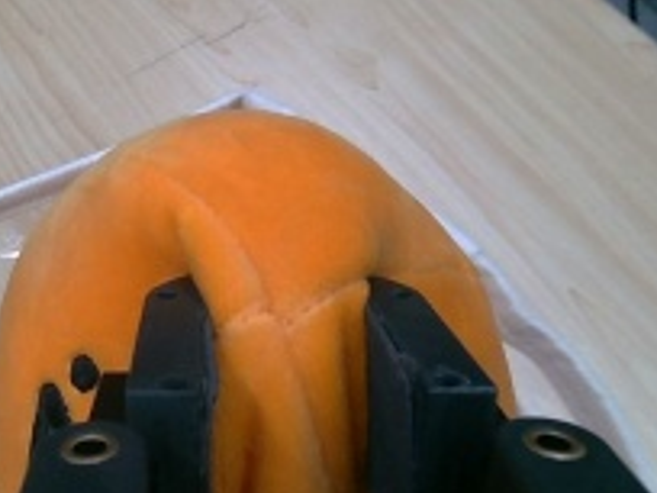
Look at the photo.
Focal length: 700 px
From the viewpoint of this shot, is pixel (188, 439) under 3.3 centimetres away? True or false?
False
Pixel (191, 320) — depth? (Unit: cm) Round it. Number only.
9
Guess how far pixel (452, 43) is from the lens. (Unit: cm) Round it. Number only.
49
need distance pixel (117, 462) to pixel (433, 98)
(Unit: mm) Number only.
432
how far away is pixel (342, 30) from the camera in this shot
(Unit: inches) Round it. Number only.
19
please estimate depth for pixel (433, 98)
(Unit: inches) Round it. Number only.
19
